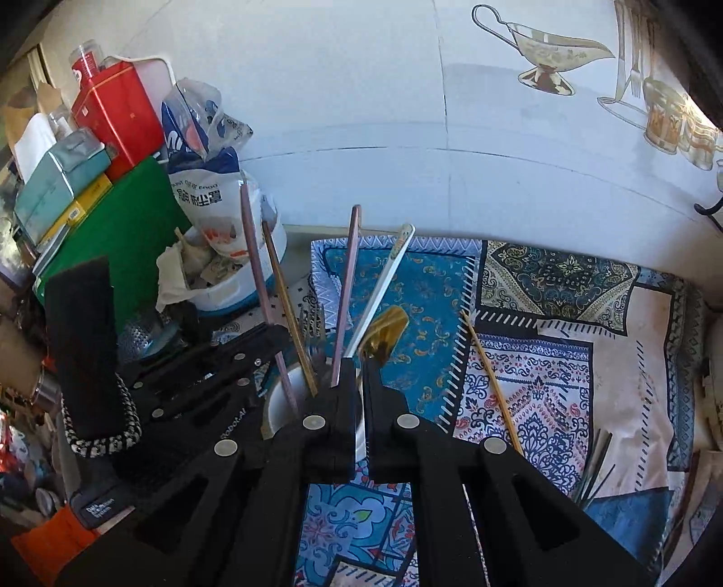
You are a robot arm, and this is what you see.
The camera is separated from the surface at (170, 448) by eight centimetres.
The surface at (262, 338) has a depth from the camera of eighteen centimetres.
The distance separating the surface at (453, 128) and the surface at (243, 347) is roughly twenty-seven centimetres.
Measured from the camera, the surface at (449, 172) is twenty-seven centimetres away.
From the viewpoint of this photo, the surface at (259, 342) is seventeen centimetres away.
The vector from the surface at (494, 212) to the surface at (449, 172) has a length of seven centimetres.
